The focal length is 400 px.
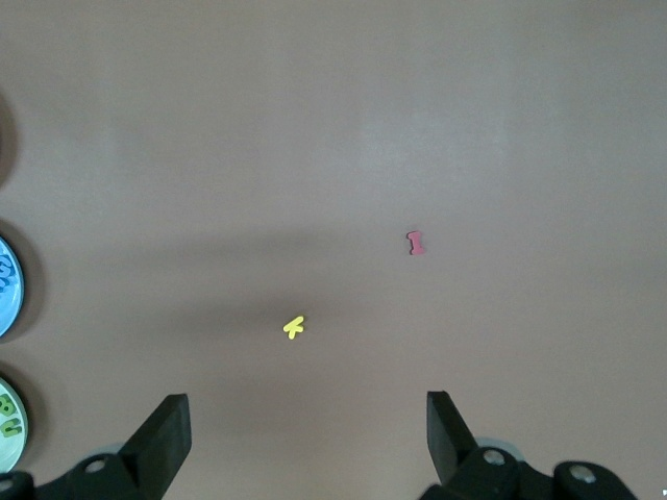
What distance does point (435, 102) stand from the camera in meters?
0.533

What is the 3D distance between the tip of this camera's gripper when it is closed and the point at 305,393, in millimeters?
461

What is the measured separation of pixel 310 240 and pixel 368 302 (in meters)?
0.121

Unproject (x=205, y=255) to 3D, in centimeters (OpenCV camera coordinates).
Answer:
(-18.5, 0.6, 57.3)

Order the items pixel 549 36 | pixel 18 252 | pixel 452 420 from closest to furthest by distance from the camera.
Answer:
pixel 452 420 < pixel 549 36 < pixel 18 252

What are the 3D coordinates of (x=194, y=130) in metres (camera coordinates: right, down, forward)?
(-0.193, -0.165, 0.548)

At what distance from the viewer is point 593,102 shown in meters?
0.527

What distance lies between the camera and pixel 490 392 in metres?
0.589

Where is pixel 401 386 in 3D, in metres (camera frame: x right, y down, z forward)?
(0.097, 0.199, 0.593)

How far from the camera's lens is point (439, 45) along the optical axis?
52.3 centimetres

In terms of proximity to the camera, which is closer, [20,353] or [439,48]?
[439,48]

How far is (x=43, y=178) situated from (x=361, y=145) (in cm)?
44.8

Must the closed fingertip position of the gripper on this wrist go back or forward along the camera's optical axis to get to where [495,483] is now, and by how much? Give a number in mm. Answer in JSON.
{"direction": "back", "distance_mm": 70}

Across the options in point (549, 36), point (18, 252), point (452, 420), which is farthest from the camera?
point (18, 252)

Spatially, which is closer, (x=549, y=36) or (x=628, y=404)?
(x=549, y=36)

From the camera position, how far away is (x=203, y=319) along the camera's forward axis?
58.6 cm

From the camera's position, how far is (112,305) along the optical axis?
58.7 centimetres

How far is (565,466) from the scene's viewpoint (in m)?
0.097

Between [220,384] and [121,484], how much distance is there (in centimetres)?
53.7

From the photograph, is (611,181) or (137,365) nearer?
(611,181)

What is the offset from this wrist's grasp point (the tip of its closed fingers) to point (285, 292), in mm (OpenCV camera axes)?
(-62, -2, 413)

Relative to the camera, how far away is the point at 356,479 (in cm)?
61.7

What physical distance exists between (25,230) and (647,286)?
88.7 cm

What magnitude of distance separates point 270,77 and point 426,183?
0.831 feet

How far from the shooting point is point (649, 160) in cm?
53.5

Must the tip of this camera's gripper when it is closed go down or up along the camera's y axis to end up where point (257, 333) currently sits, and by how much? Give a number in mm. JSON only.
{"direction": "down", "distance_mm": 60}

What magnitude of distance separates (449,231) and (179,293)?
394 mm
